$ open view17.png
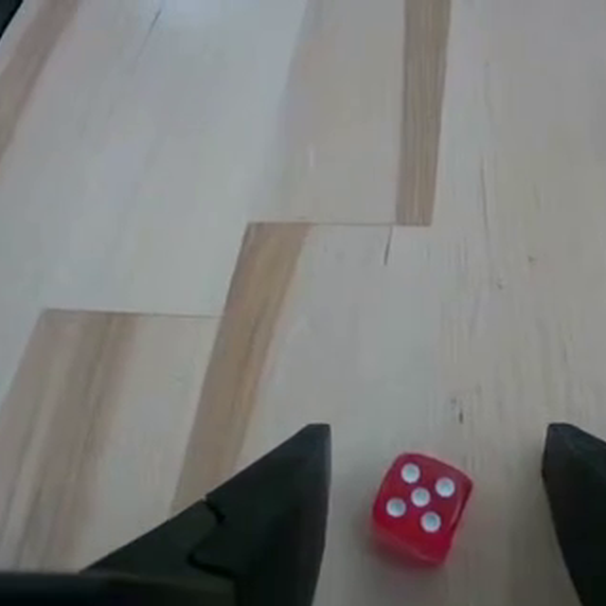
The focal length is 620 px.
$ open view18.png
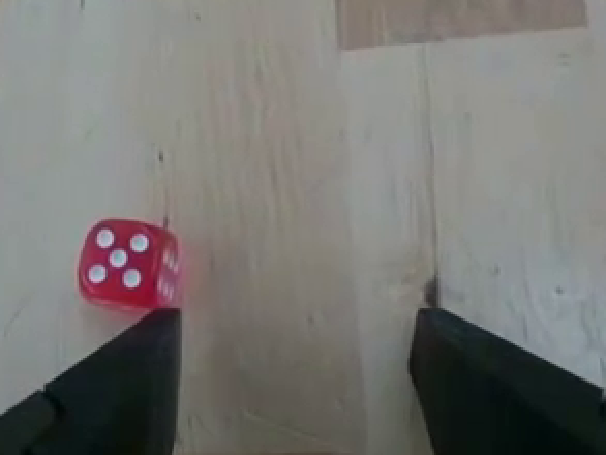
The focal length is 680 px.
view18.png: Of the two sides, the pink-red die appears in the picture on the left.
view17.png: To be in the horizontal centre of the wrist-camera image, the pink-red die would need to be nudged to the left.
